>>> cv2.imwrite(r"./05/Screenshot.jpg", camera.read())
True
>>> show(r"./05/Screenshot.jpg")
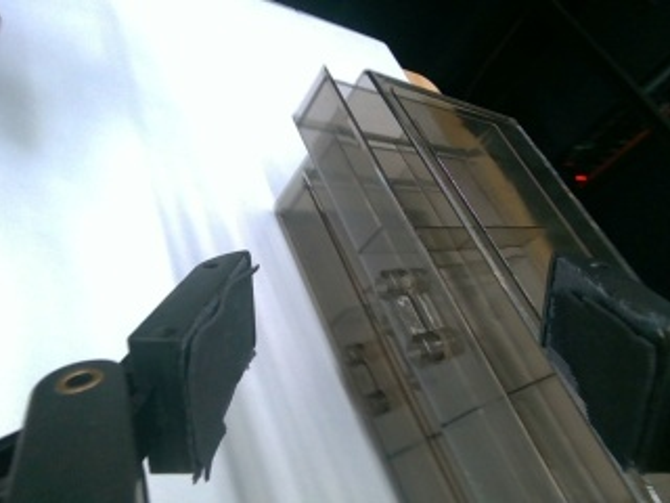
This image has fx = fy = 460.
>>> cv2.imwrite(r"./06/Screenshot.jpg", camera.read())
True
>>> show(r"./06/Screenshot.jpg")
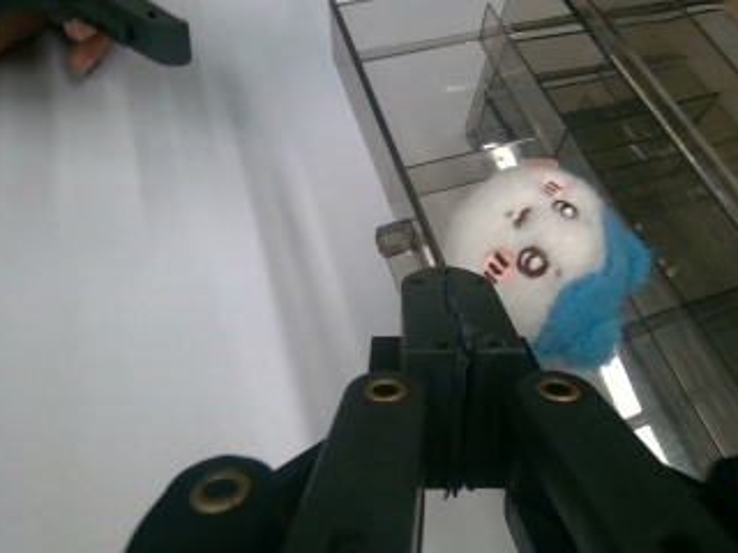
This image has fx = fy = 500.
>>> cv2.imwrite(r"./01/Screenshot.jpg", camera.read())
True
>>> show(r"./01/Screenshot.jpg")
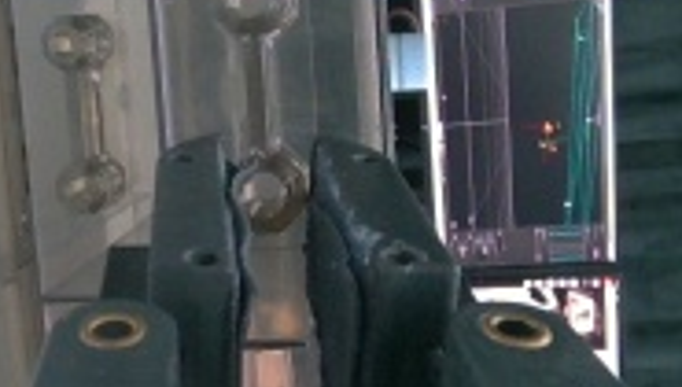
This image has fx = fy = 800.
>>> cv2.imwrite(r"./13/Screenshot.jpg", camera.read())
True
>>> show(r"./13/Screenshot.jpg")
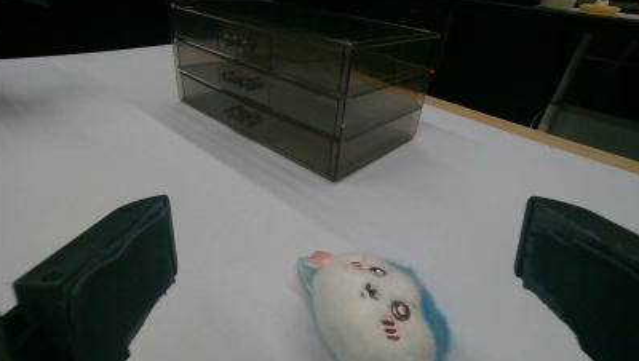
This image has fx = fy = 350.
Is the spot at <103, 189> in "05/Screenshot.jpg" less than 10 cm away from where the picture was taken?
No
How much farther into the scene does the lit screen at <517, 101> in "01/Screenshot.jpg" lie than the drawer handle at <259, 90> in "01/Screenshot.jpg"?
163.5 cm
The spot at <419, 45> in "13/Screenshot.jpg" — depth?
29.1 cm
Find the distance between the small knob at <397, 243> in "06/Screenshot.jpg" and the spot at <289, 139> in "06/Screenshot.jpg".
15.2 cm
